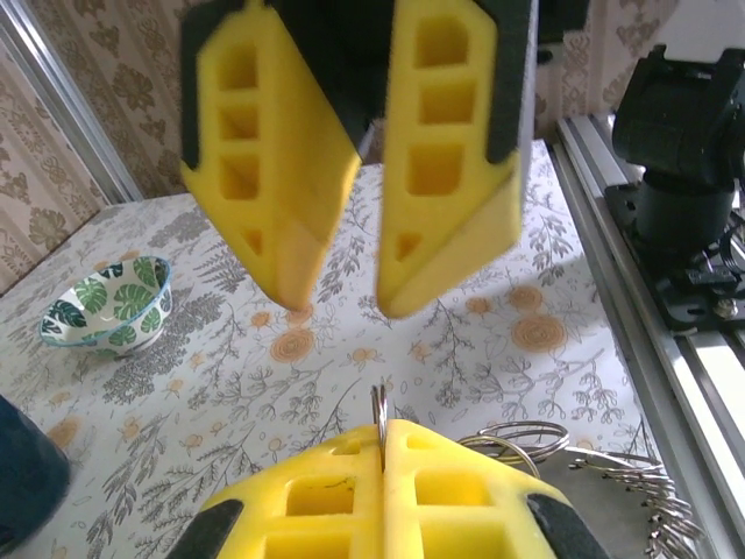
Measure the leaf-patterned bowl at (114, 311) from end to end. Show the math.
Real size ≈ 11.5 cm
Endpoints: (40, 329), (170, 296)
Apparent size = √((170 - 40)² + (329 - 296)²) = 134 px
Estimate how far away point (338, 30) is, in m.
0.122
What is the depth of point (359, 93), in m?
0.142
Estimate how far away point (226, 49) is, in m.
0.099
